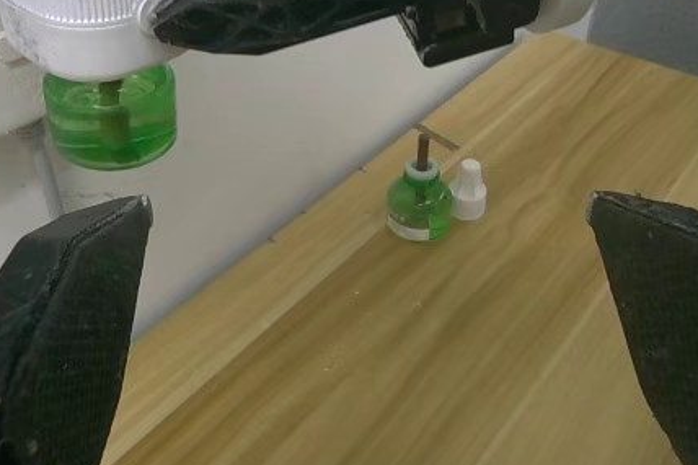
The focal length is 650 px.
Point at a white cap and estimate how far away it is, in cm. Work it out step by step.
Position in the image: (465, 193)
Opposite edges: (468, 159), (468, 221)
Size in the image = 221 - 159 = 62 px
Physical size ≈ 4.2 cm
Depth = focal length * physical size / size in the image = 650 * 4.2 / 62 = 44.0 cm
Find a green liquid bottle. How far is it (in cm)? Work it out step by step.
Position in the image: (110, 116)
Opposite edges: (49, 126), (177, 113)
Size in the image = sqrt((177 - 49)^2 + (126 - 113)^2) = 129 px
Physical size ≈ 3.9 cm
Depth = focal length * physical size / size in the image = 650 * 3.9 / 129 = 19.7 cm
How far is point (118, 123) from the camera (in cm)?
19.6
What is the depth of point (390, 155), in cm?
50.2
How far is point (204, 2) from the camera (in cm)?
16.0
